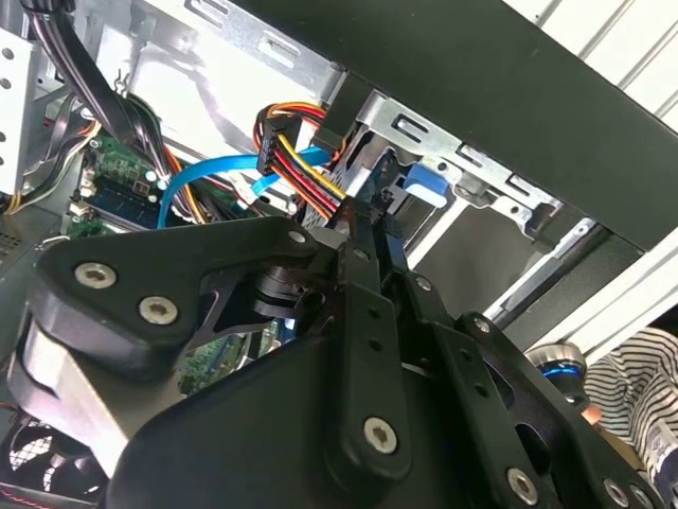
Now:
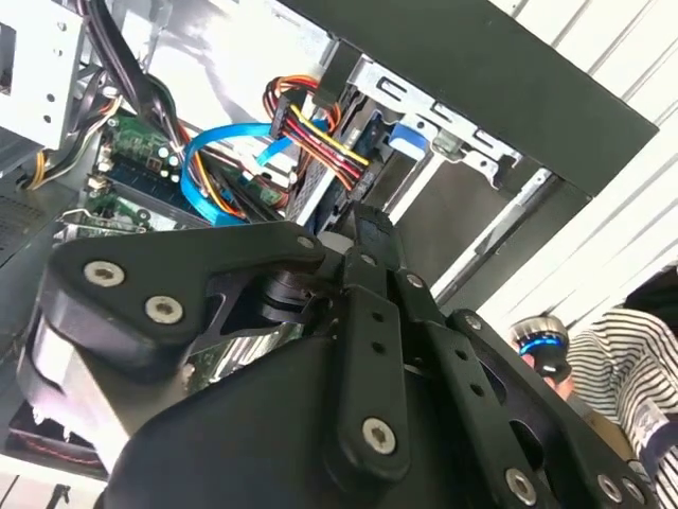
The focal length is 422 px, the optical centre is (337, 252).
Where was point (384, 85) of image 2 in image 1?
[400, 124]
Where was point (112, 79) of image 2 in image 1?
[85, 103]
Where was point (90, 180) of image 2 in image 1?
[72, 206]
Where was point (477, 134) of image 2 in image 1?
[511, 180]
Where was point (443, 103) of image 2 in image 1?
[471, 146]
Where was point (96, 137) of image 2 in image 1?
[78, 159]
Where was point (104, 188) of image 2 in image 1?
[87, 213]
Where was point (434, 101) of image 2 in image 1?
[461, 143]
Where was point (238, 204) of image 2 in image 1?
hidden
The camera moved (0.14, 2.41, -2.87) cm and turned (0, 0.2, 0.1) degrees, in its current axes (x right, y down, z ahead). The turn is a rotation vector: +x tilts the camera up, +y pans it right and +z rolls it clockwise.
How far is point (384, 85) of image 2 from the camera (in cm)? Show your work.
In image 1: (400, 124)
Lens distortion: small
With the camera's turn undone = (400, 124) rotated by (0, -0.2, -0.1) degrees = (398, 124)
Shift in y = 124 - 85 = 39 px
Pixels from centre = 124 - 252 = -128 px
Depth = (focal length * move down - pixels from centre * move ahead) / shift = (422 * 2.41 - (-128) * (-2.87)) / 39 = (1017.02 - 367.36) / 39 = 649.66 / 39 = 16.7 cm
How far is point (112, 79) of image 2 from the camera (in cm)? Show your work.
In image 1: (85, 103)
Lens distortion: small
With the camera's turn undone = (85, 103) rotated by (0, -0.2, -0.1) degrees = (83, 103)
Shift in x = 83 - 112 = -29 px
Pixels from centre = 83 - 337 = -254 px
Depth = (focal length * move right - pixels from centre * move ahead) / shift = (422 * 0.14 - (-254) * (-2.87)) / (-29) = (59.08 - 728.98) / (-29) = -669.9 / (-29) = 23.1 cm
